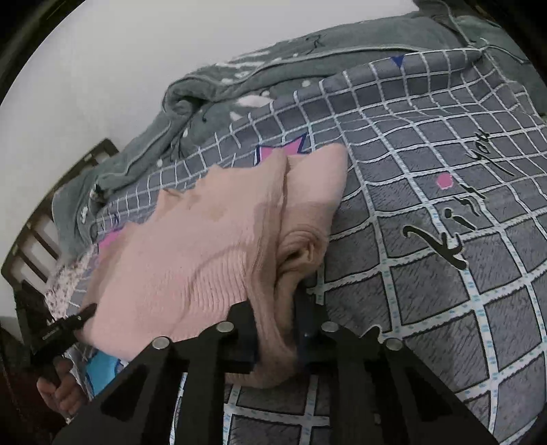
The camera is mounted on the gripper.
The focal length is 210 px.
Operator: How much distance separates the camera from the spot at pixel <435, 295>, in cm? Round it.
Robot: Its depth is about 8 centimeters.
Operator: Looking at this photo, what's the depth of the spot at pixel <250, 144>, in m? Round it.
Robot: Depth: 0.33 meters.
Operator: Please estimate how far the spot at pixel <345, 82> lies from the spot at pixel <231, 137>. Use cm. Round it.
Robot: Somewhere around 22 centimeters.
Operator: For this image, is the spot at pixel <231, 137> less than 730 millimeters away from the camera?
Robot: yep
